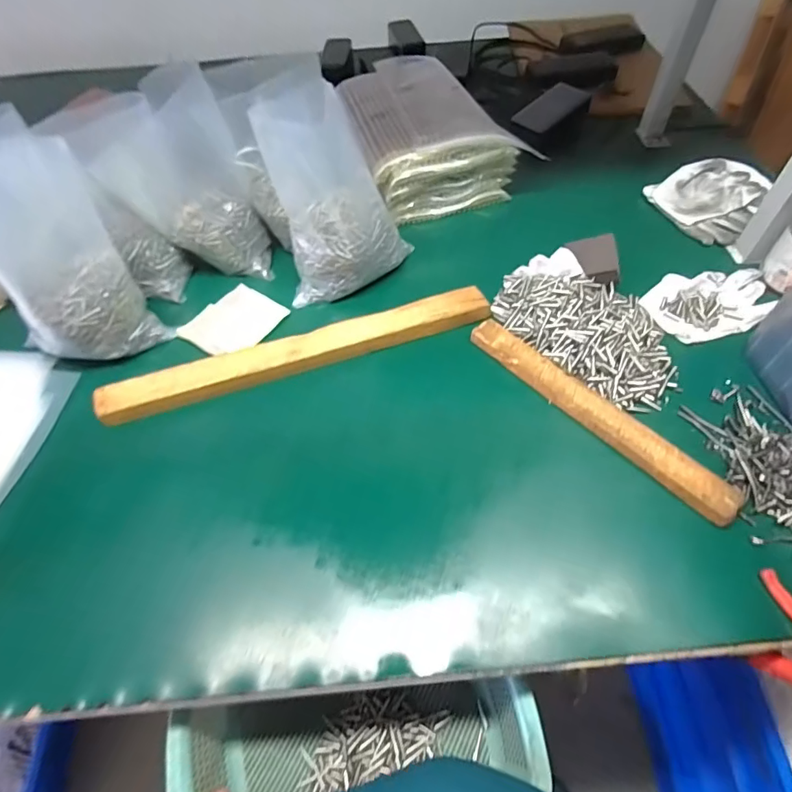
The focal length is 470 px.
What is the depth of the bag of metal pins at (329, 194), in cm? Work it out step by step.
Edges: (285, 92), (356, 290)
Real size ≈ 25.5 cm
Size in pixels = √((356 − 285)² + (290 − 92)²) = 210 px
Distance = focal length × real size ÷ size in pixels = 470 × 25.5 ÷ 210 = 57.1 cm
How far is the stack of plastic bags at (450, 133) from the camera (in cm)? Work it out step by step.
Edges: (413, 55), (476, 207)
Real size ≈ 25.5 cm
Size in pixels = √((476 − 413)² + (207 − 55)²) = 165 px
Distance = focal length × real size ÷ size in pixels = 470 × 25.5 ÷ 165 = 72.6 cm
